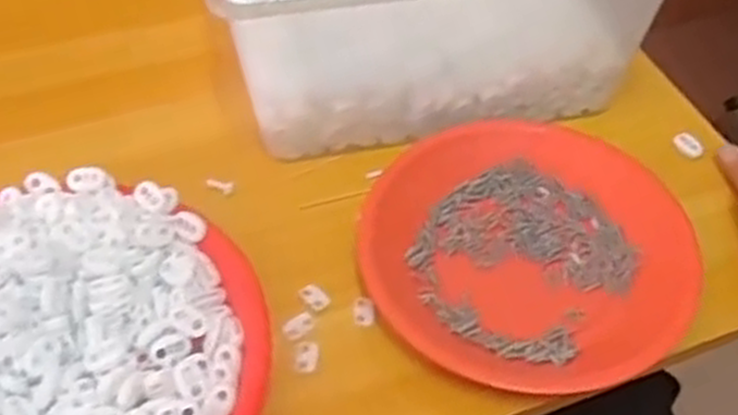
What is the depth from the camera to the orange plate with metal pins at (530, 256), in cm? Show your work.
Opposite edges: (357, 260), (703, 262)
Physical span parallel to the image plane ≈ 20.6 cm
Span in pixels = √((703 - 357)² + (262 - 260)²) = 346 px
Focal length ≈ 870 px
Depth = focal length × physical span / span in pixels = 870 × 20.6 / 346 = 51.8 cm
